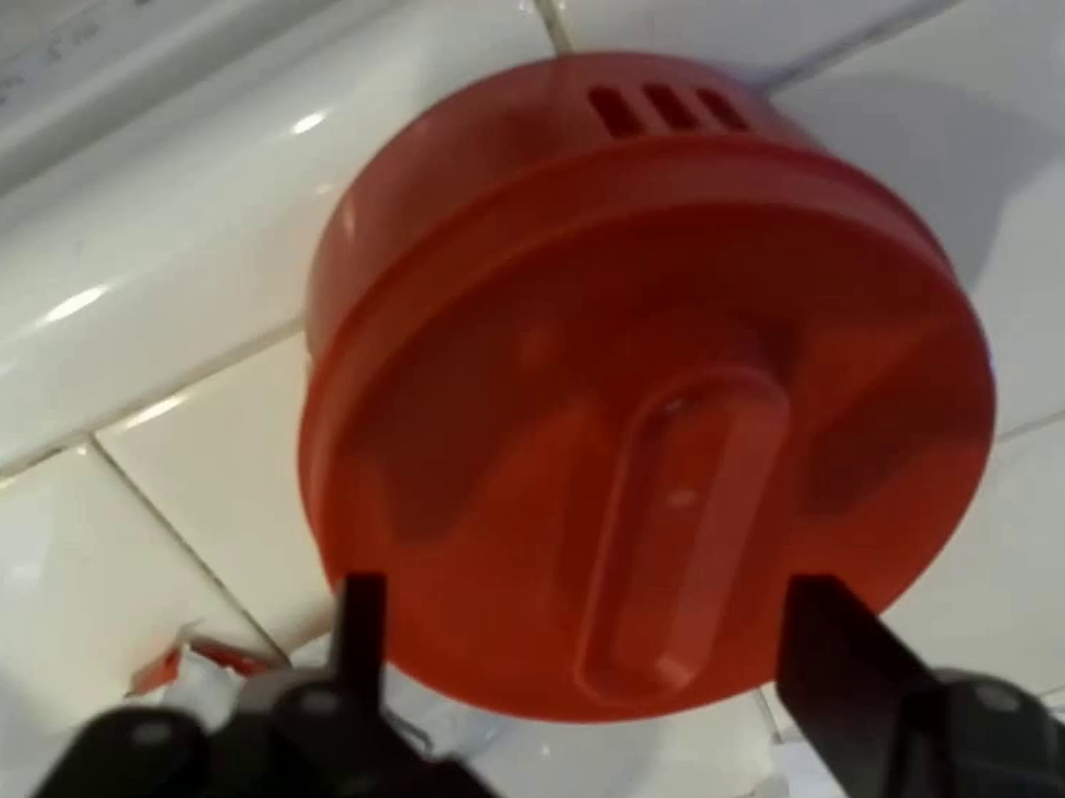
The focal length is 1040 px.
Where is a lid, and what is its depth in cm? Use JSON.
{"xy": [648, 406], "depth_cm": 15.6}
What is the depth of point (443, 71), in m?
0.192
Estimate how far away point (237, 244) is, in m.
0.212
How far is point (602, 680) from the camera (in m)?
0.195
